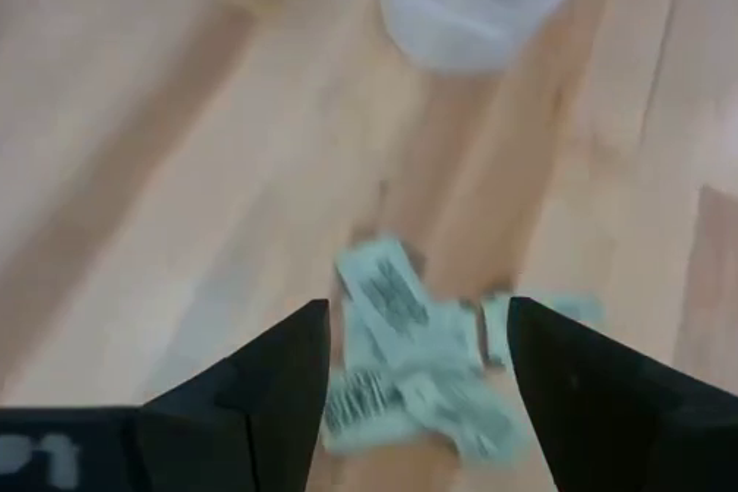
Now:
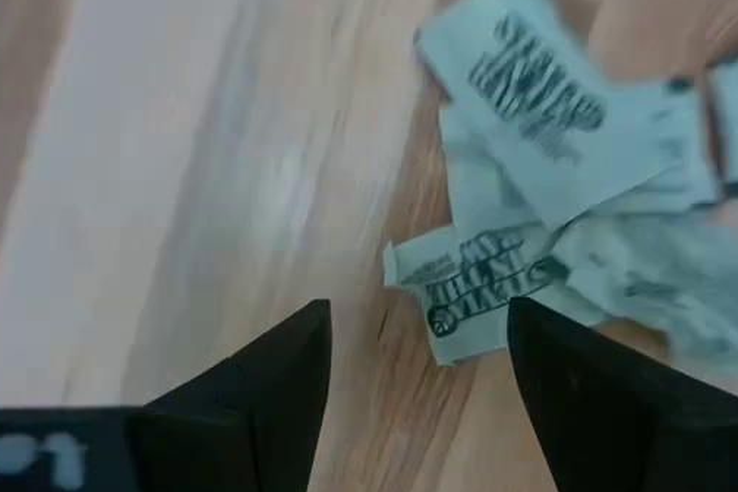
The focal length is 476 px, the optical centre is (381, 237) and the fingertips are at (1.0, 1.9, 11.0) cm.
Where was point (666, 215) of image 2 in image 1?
[458, 375]
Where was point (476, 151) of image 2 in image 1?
[361, 327]
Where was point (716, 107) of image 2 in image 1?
[484, 319]
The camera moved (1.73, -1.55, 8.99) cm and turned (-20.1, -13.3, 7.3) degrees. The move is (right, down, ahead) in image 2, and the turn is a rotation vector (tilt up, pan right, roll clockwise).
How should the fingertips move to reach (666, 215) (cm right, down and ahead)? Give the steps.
Match in image 1: (458, 375)
Lens distortion: small
Corrected for the turn = (458, 375) rotated by (20.1, 13.3, -7.3) degrees = (581, 189)
Disparity in x = 581 - 666 = -85 px
Pixels from centre = 581 - 381 = 200 px
Depth = (focal length × move right - pixels from centre × move ahead) / disparity = (476 × 1.73 - 200 × 8.99) / (-85) = (823.48 - 1798) / (-85) = -974.52 / (-85) = 11.5 cm
Right of the camera = (x - centre x) × depth / focal length = (666 - 381) × 11.5 / 476 = 6.9 cm
Down from the camera = (y - centre y) × depth / focal length = (215 - 237) × 11.5 / 476 = -0.5 cm
From the fingertips = (right, down, depth) - fingertips = (6.9, -0.5, 11.5) - (1.0, 1.9, 11.0) = (5.9, -2.4, 0.5) cm
Would closing now pinch that exact spot? no
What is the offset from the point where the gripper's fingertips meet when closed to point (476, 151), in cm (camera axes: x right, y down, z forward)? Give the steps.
Match in image 1: (361, 327)
Lens distortion: small
Corrected for the turn = (361, 327) rotated by (20.1, 13.3, -7.3) degrees = (474, 153)
Disparity in x = 474 - 476 = -2 px, too small to triangulate
Depth by eye ≈ 11.0 cm
Right of the camera = (x - centre x) × depth / focal length = (476 - 381) × 11.0 / 476 = 2.2 cm
Down from the camera = (y - centre y) × depth / focal length = (151 - 237) × 11.0 / 476 = -2.0 cm
From the fingertips = (right, down, depth) - fingertips = (2.2, -2.0, 11.0) - (1.0, 1.9, 11.0) = (1.2, -3.9, 0.0) cm
Would closing now pinch that exact spot? no
